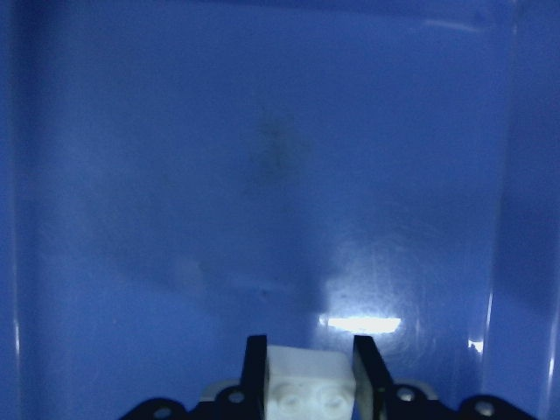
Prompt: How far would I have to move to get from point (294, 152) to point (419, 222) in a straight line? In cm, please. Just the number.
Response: 6.9

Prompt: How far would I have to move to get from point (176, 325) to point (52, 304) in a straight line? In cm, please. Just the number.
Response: 5.7

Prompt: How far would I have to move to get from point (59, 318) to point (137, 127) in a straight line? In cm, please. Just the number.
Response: 9.5

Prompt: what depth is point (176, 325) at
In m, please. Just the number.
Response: 0.192

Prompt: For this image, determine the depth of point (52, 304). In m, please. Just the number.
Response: 0.186

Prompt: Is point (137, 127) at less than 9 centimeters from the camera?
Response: no

